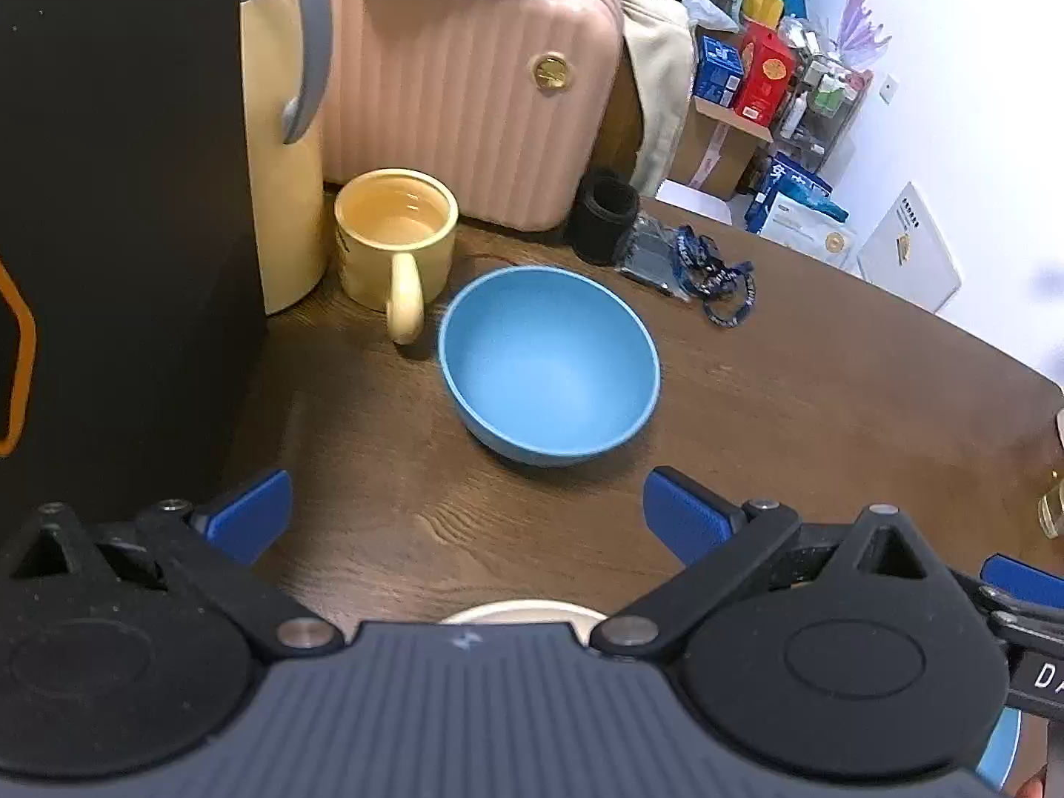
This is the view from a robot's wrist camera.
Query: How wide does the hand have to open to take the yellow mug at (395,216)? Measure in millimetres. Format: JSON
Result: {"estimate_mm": 90}
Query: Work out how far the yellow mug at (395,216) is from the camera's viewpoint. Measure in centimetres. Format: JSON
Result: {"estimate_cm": 47.2}
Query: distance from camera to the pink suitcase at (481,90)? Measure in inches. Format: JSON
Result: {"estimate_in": 16.4}
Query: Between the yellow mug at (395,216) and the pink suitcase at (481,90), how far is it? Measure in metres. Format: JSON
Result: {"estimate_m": 0.132}
